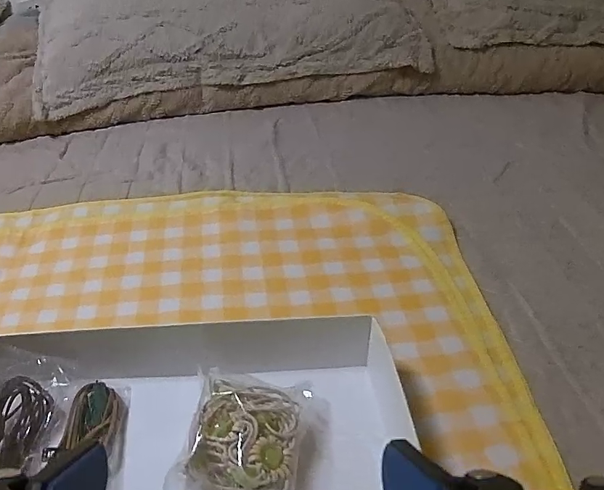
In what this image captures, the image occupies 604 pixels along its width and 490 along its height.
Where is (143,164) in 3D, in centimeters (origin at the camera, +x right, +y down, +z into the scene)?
(-21.3, -11.3, 70.9)

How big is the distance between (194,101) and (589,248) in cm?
63.2

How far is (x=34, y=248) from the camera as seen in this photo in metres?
0.54

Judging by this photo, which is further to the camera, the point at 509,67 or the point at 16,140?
the point at 509,67

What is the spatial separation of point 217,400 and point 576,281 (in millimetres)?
378

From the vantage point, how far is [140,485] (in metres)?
0.31

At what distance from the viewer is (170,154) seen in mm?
734

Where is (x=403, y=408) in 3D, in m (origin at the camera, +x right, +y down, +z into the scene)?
(0.063, 0.097, 0.313)

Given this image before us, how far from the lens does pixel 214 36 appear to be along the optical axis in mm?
861

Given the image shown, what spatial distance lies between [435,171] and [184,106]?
0.42m

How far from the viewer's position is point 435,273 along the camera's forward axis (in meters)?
0.51

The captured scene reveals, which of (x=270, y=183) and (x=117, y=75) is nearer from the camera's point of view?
(x=270, y=183)

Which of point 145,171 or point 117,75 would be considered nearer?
point 145,171

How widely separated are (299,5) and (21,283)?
0.68 meters

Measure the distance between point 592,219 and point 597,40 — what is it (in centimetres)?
59.6

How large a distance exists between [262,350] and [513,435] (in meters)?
0.20

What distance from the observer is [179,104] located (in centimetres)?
85.7

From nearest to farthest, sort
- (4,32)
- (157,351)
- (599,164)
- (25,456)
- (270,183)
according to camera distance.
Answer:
(25,456)
(157,351)
(270,183)
(599,164)
(4,32)

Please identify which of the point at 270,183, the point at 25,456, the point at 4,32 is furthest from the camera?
the point at 4,32

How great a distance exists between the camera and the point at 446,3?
3.153ft

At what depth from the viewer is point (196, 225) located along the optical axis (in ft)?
1.88

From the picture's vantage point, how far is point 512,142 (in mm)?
775

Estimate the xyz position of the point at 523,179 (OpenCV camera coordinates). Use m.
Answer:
(0.296, -0.093, 0.676)
